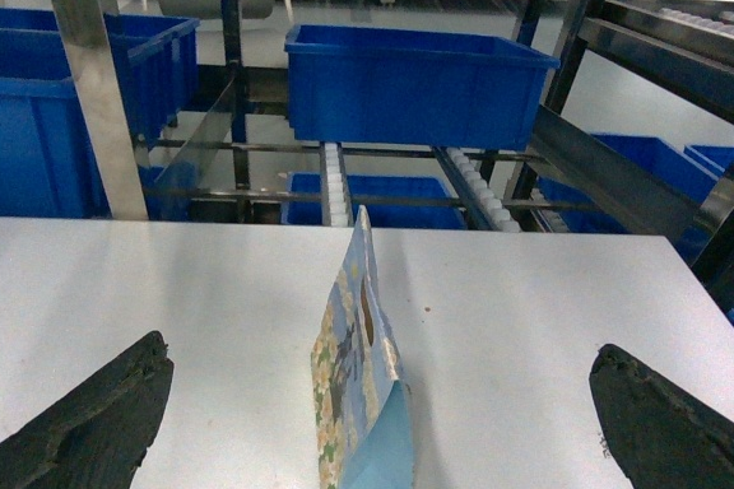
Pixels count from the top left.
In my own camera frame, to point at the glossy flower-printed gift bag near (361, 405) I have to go down.
